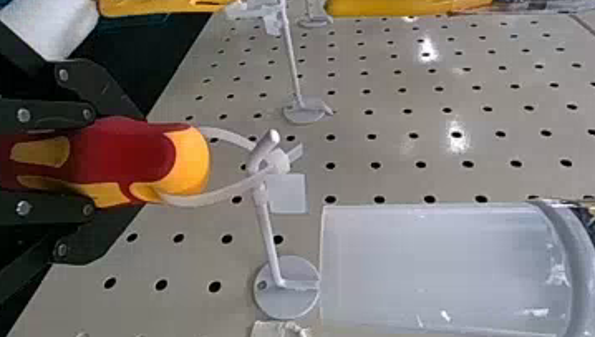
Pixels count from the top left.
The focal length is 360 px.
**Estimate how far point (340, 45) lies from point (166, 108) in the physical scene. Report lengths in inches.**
7.1 inches.

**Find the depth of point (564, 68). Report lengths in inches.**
11.7 inches.

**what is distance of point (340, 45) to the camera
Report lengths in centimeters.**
36.2 centimeters.

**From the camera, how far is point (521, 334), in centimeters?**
7.7 centimeters.

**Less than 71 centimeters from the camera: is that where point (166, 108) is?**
Yes.

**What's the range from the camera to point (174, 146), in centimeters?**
11.5 centimeters.

